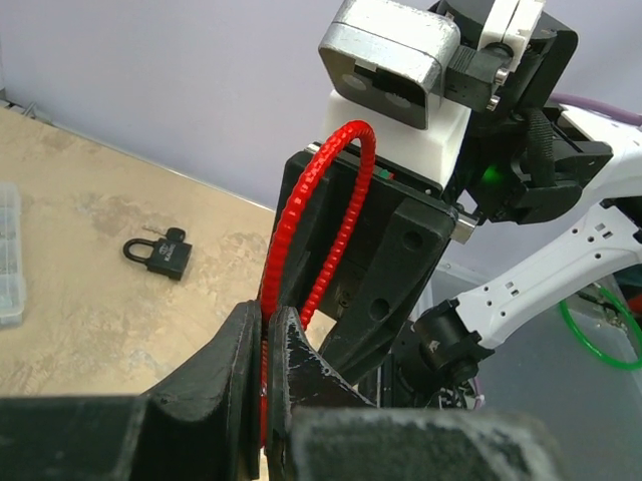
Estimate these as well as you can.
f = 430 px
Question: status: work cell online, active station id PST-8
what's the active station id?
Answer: the active station id is PST-8.

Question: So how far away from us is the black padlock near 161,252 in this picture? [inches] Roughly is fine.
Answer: ~23 inches.

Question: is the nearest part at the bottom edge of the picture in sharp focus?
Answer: no, it's a bit blurry

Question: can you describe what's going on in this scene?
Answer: a dark gripper in the foreground is by a looped red ribbed cord, with another robot arm's black gripper right behind it. a black padlock sits on a tan surface to the left, near a clear plastic container at the edge. there's a plain pale wall behind and a green cable off to the right.

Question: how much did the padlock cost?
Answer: can't tell from the photo

